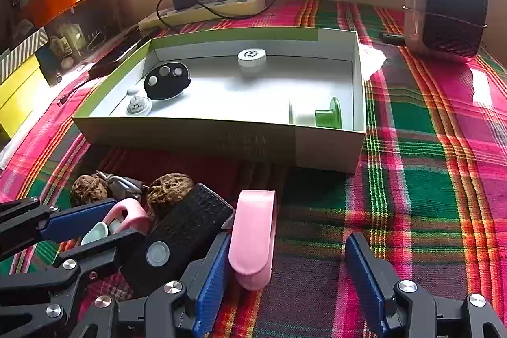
Moving straight at a fixed speed, which of the pink clip or the power strip would take the camera more seconds to touch?
a: the pink clip
b: the power strip
b
Does reaching the power strip with the camera take a longer move than reaching the pink clip?
a: yes
b: no
a
If the gripper ignored the item closer to the image's bottom edge, which of the pink clip or the power strip would it pick?
a: the power strip
b: the pink clip
a
